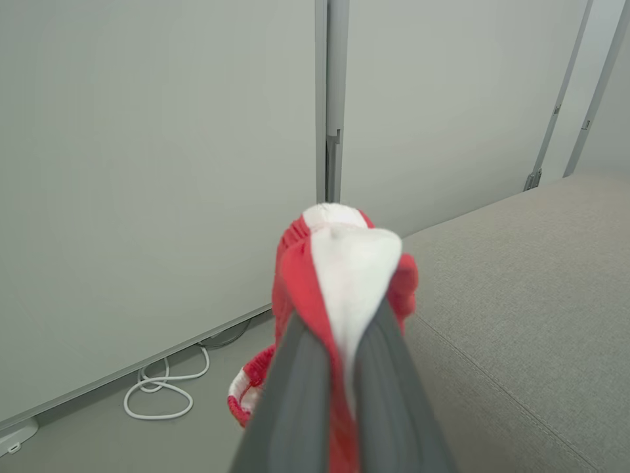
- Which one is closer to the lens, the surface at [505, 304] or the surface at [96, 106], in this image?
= surface at [505, 304]
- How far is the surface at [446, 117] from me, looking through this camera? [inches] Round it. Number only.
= 34
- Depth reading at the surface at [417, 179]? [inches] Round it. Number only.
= 37
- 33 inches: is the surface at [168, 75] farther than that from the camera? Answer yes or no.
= No.
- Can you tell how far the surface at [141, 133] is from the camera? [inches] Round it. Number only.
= 21
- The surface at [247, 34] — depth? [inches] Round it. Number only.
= 21
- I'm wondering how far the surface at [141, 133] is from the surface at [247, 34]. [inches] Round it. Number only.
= 9
